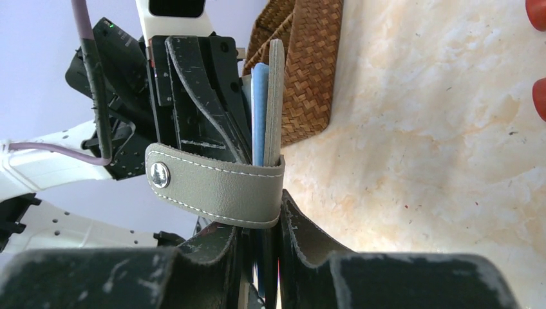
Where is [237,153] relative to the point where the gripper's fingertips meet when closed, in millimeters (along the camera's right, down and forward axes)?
(-19, -22, 28)

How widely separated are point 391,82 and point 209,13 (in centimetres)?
67.1

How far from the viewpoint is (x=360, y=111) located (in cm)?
32.3

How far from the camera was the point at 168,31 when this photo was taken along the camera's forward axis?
211 millimetres

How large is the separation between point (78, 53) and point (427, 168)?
31.6 centimetres

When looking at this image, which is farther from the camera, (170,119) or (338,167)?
(338,167)

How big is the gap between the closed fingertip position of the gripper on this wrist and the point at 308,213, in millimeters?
226

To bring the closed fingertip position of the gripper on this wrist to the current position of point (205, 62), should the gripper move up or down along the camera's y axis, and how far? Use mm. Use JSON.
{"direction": "up", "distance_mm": 90}

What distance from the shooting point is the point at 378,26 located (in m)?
0.335

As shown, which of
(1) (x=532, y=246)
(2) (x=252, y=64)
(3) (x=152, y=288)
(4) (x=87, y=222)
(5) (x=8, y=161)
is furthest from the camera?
(2) (x=252, y=64)

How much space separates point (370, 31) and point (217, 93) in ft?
0.795

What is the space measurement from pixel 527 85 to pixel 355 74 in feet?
0.623

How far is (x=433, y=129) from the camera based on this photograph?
0.234 metres

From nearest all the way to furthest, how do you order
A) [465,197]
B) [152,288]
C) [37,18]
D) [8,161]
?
[152,288]
[465,197]
[8,161]
[37,18]

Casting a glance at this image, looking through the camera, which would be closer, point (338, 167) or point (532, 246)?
point (532, 246)

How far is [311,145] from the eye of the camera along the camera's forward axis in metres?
0.397

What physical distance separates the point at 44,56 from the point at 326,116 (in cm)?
69.8

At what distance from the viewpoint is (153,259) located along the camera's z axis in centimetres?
3.4

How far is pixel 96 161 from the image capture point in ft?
0.966

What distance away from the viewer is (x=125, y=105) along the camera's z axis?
27.4 centimetres

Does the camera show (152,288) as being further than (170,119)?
No

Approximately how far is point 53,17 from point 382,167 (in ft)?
2.649

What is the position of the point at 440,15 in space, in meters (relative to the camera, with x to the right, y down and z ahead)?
(0.157, -0.133, 0.258)

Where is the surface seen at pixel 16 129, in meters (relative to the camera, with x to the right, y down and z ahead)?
(-0.602, -0.063, 0.645)

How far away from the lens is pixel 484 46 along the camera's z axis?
213 mm

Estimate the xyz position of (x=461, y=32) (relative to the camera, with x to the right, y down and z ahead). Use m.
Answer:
(0.160, -0.105, 0.234)

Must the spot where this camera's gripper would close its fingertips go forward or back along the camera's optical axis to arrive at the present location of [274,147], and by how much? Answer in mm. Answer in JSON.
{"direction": "back", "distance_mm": 51}
